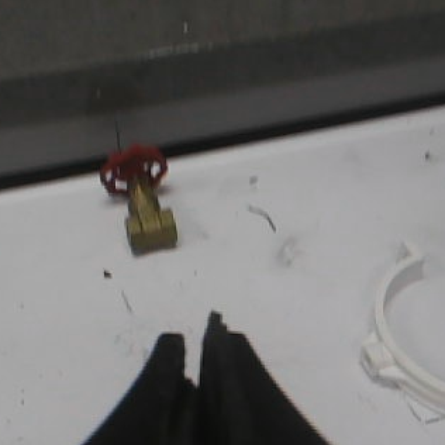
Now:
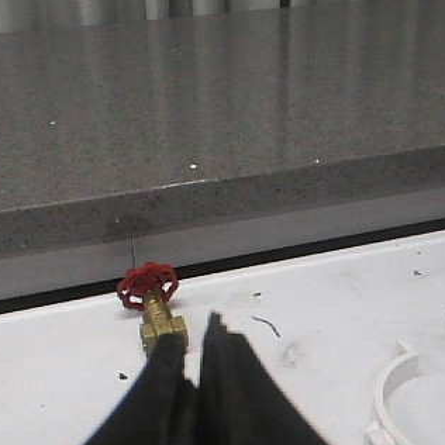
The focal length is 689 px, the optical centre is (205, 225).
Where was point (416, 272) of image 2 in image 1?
[427, 156]
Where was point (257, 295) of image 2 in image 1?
[253, 180]
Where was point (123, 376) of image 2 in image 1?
[107, 274]
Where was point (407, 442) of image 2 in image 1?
[406, 359]
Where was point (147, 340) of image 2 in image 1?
[133, 236]
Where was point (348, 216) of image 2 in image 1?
[358, 87]
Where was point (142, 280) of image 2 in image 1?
[128, 166]
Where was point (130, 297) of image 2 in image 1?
[114, 184]
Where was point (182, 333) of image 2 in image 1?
[170, 227]
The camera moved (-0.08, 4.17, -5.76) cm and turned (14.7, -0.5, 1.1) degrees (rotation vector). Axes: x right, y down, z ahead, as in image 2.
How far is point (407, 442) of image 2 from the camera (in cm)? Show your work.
Same point in image 1: (406, 359)
Lens distortion: small
Without the rotation = (406, 359) rotated by (-14.7, 0.5, -1.1) degrees = (435, 553)
Disparity in y = 553 − 442 = 111 px
Pixels from centre = 553 − 225 = 328 px
Depth = (focal length × move down − pixels from centre × move ahead) ÷ disparity = (689 × 4.17 − 328 × (-5.76)) ÷ 111 = (2873.13 − (-1889.28)) ÷ 111 = 4762.41 ÷ 111 = 42.9 cm
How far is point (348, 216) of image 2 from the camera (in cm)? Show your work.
Same point in image 1: (358, 87)
Lens distortion: small
Without the rotation = (358, 87) rotated by (-14.7, 0.5, -1.1) degrees = (361, 263)
Disparity in y = 263 − 216 = 47 px
Pixels from centre = 263 − 225 = 38 px
Depth = (focal length × move down − pixels from centre × move ahead) ÷ disparity = (689 × 4.17 − 38 × (-5.76)) ÷ 47 = (2873.13 − (-218.88)) ÷ 47 = 3092.01 ÷ 47 = 65.8 cm
